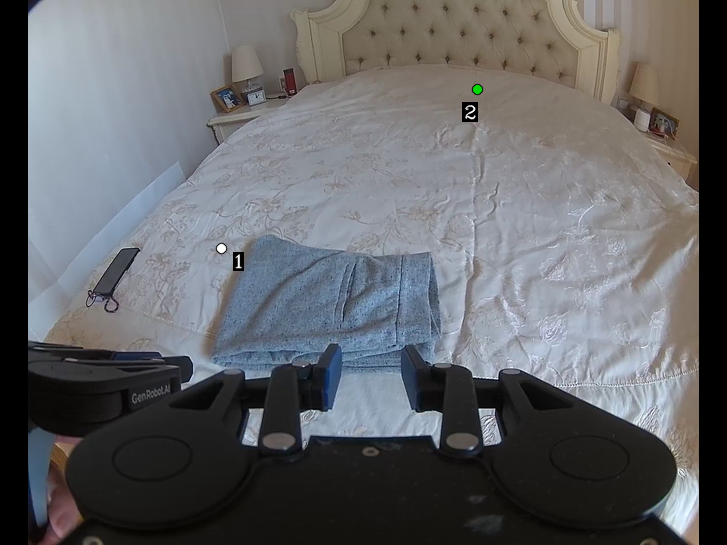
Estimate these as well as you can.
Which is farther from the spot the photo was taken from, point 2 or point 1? Point 2.
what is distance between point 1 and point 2 1.233 metres.
